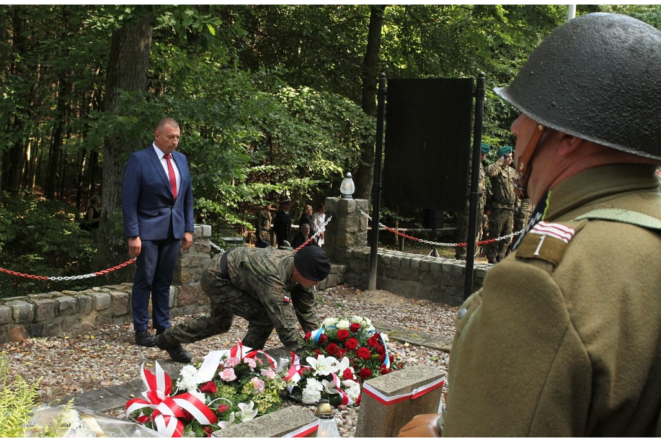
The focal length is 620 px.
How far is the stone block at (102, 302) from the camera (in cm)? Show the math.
Opposite edges: (93, 299), (111, 299)
True size ≈ 19.2 cm
Size in the image = 111 − 93 = 18 px
Depth = focal length × true size ÷ size in the image = 620 × 19.2 ÷ 18 = 661.3 cm
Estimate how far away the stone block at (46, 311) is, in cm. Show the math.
Opposite edges: (34, 306), (57, 306)
True size ≈ 23.1 cm
Size in the image = 57 − 34 = 23 px
Depth = focal length × true size ÷ size in the image = 620 × 23.1 ÷ 23 = 622.7 cm
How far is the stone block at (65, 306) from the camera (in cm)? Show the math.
Opposite edges: (54, 299), (76, 299)
True size ≈ 22.5 cm
Size in the image = 76 − 54 = 22 px
Depth = focal length × true size ÷ size in the image = 620 × 22.5 ÷ 22 = 634.1 cm
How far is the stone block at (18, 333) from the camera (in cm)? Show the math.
Opposite edges: (8, 334), (26, 334)
True size ≈ 17.9 cm
Size in the image = 26 − 8 = 18 px
Depth = focal length × true size ÷ size in the image = 620 × 17.9 ÷ 18 = 616.6 cm
